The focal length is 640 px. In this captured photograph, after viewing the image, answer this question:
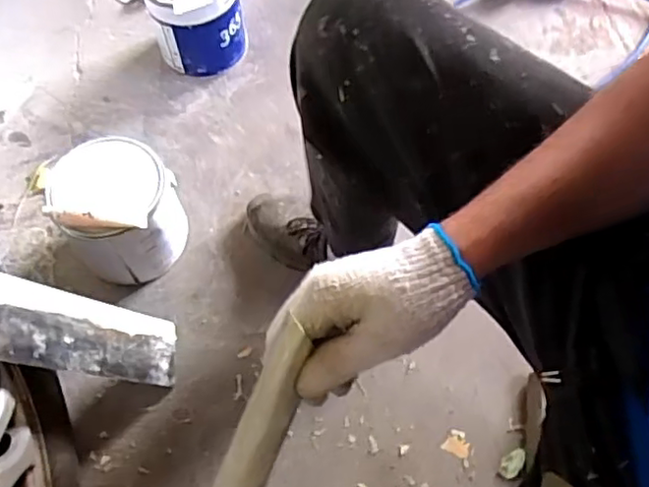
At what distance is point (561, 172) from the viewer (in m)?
0.396

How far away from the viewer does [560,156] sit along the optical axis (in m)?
0.405

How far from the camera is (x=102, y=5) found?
48.73 inches

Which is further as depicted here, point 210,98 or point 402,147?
point 210,98

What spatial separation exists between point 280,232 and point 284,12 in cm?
47.8

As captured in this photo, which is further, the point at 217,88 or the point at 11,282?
the point at 217,88

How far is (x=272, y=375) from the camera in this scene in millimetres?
362

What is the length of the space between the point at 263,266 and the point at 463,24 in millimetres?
518

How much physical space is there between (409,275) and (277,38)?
88.1cm

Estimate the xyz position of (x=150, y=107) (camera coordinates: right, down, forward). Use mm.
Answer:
(-298, -232, 1095)

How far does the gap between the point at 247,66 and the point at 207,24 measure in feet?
0.390

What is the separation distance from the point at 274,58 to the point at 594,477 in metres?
0.909

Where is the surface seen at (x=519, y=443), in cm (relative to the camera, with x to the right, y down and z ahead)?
(24.3, 24.9, 80.3)

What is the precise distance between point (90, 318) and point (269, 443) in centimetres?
43.4

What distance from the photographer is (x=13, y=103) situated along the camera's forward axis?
1.118m

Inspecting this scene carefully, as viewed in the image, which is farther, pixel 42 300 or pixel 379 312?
pixel 42 300

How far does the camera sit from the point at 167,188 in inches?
34.10

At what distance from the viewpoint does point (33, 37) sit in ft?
3.861

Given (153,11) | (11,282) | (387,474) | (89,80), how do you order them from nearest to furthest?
(11,282), (387,474), (153,11), (89,80)

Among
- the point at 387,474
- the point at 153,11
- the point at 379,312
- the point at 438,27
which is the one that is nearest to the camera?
the point at 379,312

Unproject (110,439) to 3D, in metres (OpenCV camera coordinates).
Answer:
(-0.276, 0.252, 0.818)

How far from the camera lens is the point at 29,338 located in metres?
0.653

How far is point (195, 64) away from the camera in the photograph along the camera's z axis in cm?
109.6
